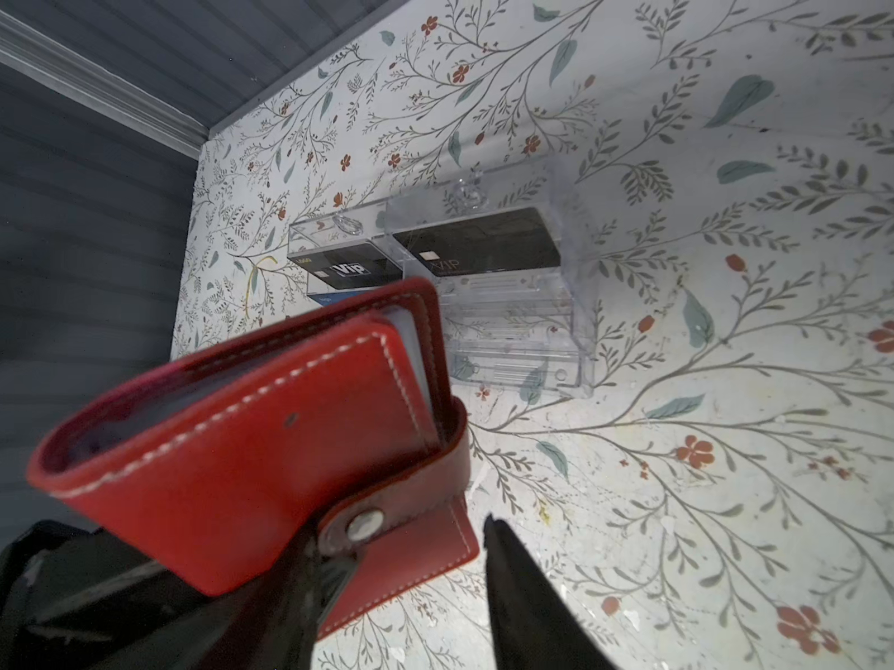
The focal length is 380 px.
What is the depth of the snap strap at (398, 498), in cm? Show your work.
True size ~ 4.3 cm
Edge pixels: (337, 554), (468, 436)
Size in the image = sqrt((468 - 337)**2 + (554 - 436)**2) = 176 px
Depth = focal length * true size / size in the image = 380 * 4.3 / 176 = 9.3 cm
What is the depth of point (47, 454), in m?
0.06
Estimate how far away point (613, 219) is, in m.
0.24
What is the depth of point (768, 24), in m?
0.21
